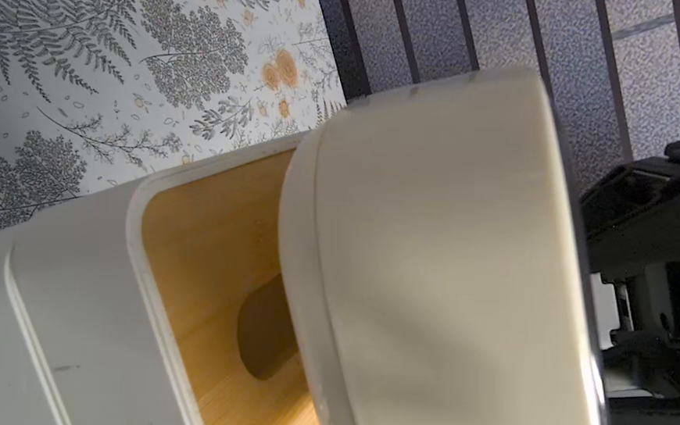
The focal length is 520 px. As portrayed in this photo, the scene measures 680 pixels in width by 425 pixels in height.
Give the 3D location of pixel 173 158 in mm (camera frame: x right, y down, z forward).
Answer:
(-151, -45, 490)

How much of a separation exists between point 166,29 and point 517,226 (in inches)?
18.94

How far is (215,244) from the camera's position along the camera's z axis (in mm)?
175

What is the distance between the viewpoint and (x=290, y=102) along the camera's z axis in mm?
675

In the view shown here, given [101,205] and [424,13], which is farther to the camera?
[424,13]

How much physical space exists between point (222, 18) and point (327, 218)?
1.725 feet

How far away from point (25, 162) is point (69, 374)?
251 mm

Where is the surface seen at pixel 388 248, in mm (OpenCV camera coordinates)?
(10, 7, 112)

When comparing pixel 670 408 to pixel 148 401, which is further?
pixel 670 408

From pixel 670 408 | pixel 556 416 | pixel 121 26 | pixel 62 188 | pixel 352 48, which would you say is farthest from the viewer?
pixel 352 48

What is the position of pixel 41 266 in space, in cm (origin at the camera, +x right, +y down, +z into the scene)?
(-9.3, 1.6, 16.7)

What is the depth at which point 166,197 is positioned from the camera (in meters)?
0.161

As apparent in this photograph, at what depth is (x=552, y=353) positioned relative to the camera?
0.105 metres

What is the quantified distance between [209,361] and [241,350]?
1.5 cm

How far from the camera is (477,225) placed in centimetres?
10.5

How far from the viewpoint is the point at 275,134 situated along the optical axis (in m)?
0.636

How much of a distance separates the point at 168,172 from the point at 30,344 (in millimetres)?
73

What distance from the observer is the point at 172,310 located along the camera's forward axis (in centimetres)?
15.4

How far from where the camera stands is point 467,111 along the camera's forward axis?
0.116 metres

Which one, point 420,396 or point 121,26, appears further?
point 121,26

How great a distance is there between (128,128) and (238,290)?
32.0cm

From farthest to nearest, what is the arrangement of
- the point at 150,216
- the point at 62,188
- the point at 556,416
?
the point at 62,188
the point at 150,216
the point at 556,416

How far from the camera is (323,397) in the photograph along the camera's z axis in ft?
0.425
